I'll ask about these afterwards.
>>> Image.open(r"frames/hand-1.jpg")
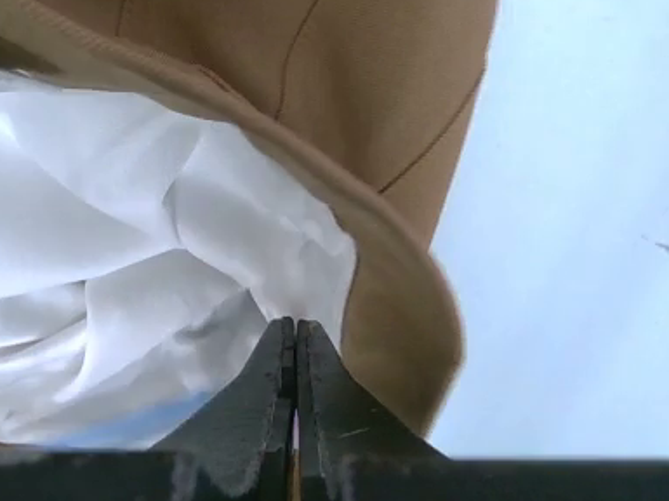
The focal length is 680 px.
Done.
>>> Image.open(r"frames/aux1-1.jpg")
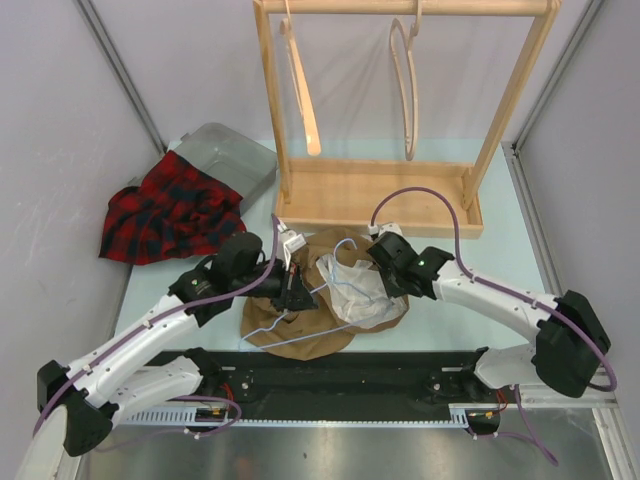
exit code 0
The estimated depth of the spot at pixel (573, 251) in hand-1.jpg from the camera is 9.3 inches.
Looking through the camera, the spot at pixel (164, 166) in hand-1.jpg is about 6.3 inches away.
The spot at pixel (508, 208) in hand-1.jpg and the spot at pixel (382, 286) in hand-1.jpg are 3.5 inches apart.
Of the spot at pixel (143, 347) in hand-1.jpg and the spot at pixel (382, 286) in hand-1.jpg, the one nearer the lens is the spot at pixel (382, 286) in hand-1.jpg.
